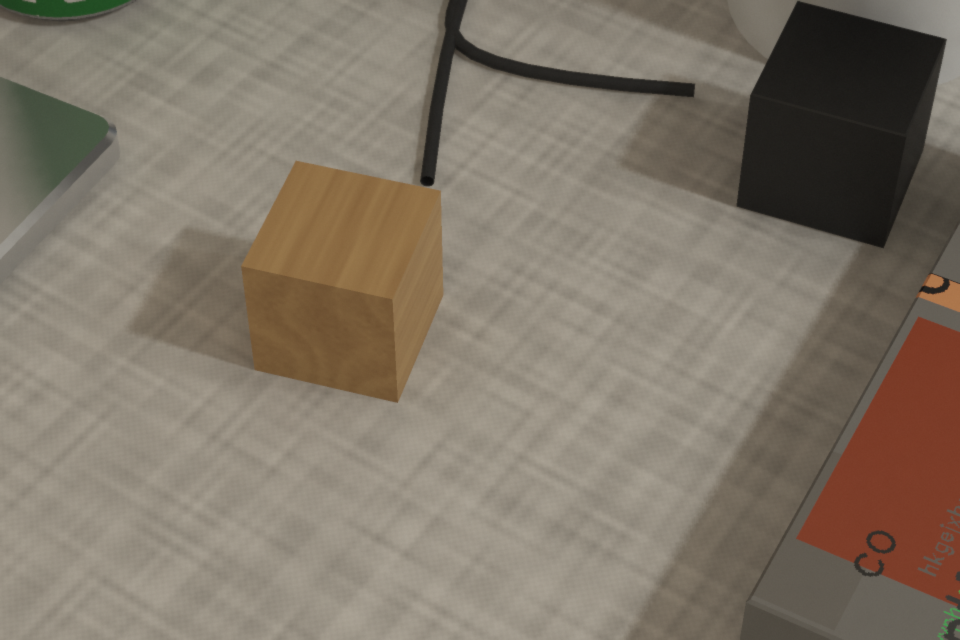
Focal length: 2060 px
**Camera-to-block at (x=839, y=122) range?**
55.8 centimeters

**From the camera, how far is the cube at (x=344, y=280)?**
52.1 centimeters

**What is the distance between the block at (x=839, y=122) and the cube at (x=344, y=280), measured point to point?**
14.3 centimeters

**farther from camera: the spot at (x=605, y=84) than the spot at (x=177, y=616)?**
yes

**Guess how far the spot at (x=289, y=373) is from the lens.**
55.1 centimeters

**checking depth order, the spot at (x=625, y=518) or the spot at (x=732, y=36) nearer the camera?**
the spot at (x=625, y=518)

